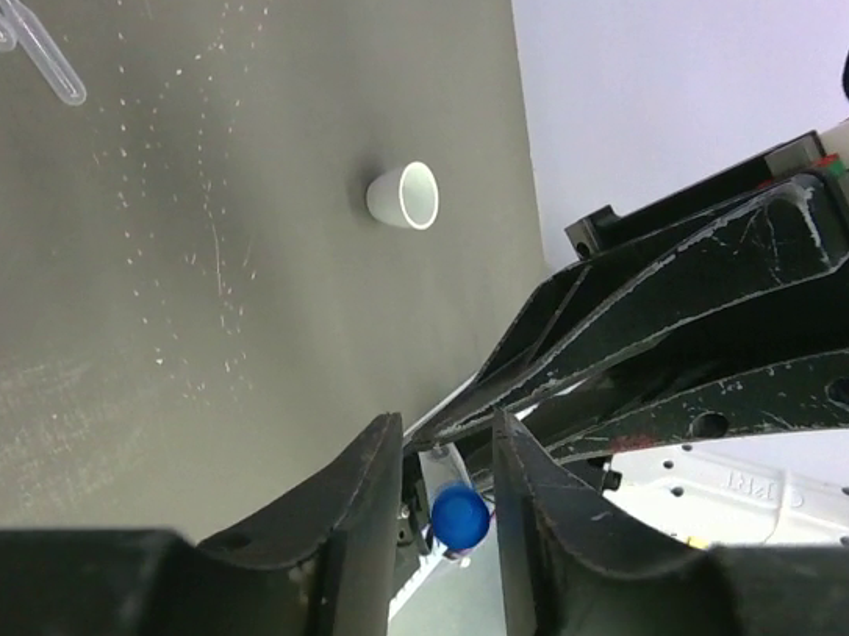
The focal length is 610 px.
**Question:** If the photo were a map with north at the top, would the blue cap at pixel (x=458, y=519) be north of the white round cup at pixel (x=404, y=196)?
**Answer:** no

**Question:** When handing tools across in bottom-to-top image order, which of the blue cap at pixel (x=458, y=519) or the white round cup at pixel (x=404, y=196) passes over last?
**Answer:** the white round cup

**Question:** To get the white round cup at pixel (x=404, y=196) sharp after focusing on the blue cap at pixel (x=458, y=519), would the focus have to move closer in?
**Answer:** no

